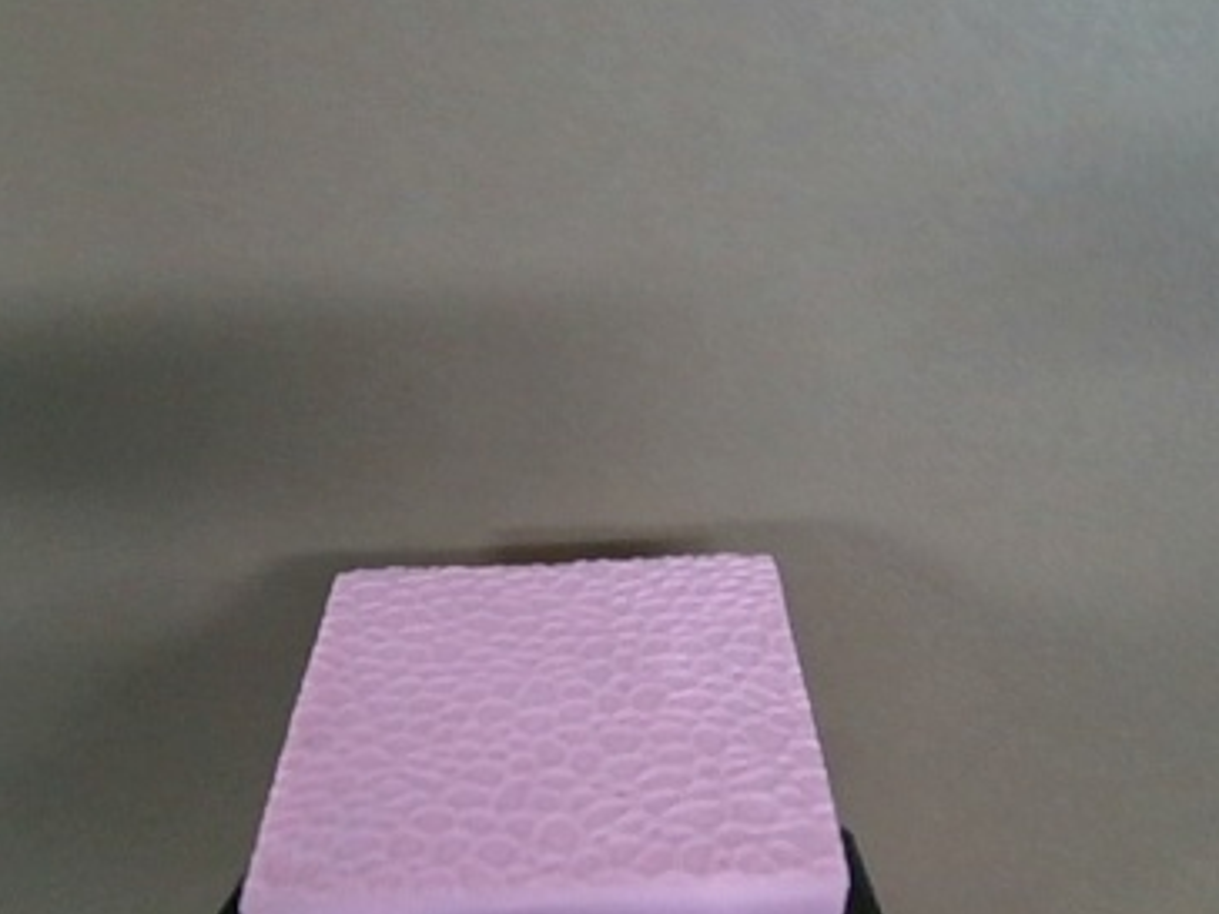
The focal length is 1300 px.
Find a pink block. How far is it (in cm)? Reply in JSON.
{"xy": [547, 888], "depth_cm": 12.2}
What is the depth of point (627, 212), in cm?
19.7
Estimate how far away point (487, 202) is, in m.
0.198
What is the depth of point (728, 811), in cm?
13.1
